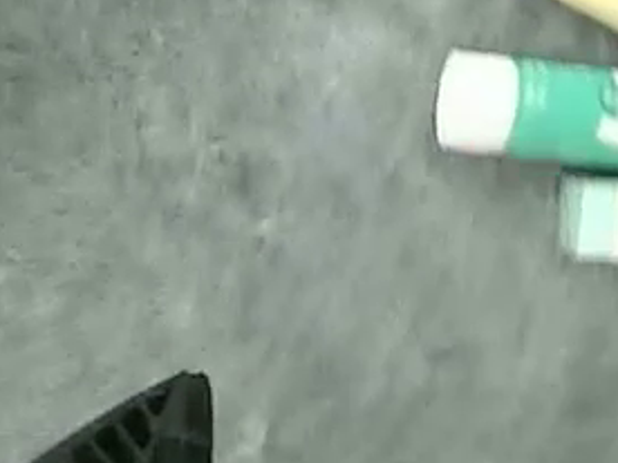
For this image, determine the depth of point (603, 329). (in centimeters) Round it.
about 24 cm
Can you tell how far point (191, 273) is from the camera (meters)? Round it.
about 0.23 m
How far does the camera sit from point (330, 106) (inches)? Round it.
about 9 in
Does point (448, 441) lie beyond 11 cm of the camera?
yes
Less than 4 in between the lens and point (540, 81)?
no
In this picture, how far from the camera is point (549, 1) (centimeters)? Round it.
about 23 cm
